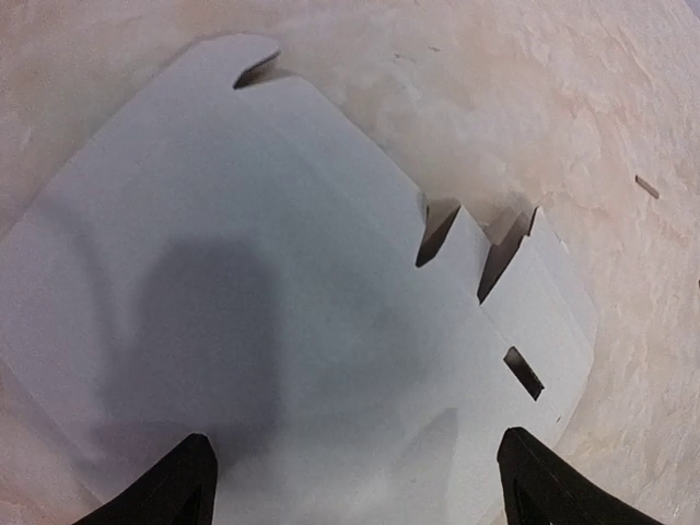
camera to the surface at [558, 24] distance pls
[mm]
about 168 millimeters
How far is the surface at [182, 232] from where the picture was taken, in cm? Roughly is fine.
about 10 centimeters
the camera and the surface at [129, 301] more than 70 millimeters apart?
yep
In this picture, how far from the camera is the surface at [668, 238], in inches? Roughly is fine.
about 8 inches
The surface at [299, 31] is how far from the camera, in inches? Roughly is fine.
about 5 inches
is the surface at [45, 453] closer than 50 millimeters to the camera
nope
